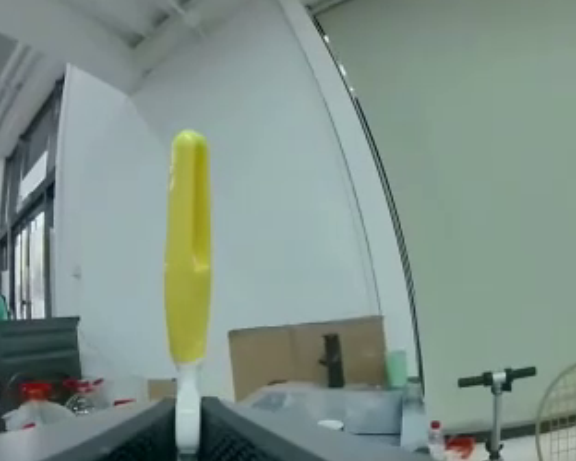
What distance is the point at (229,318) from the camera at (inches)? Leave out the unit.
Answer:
45.2
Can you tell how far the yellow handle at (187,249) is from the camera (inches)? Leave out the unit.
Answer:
3.8
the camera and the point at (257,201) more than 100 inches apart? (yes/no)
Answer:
No.
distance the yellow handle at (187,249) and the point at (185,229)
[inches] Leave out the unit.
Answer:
0.3
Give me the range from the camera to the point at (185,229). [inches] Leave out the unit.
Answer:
3.8
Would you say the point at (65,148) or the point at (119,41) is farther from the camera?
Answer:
point at (65,148)
